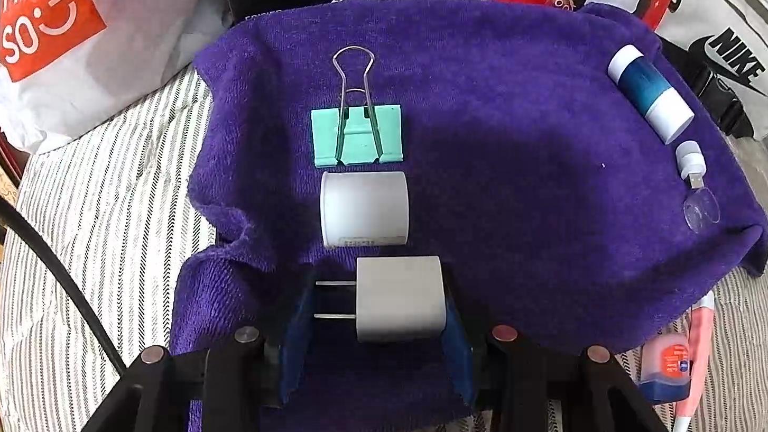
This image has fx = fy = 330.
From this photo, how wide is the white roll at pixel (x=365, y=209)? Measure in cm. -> Approx. 3.1 centimetres.
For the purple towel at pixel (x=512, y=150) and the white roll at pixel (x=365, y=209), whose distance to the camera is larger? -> The purple towel.
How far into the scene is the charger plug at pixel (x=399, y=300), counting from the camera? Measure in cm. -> Approx. 9.4 centimetres.
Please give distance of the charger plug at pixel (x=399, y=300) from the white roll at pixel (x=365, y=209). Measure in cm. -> Approx. 3.4 centimetres.
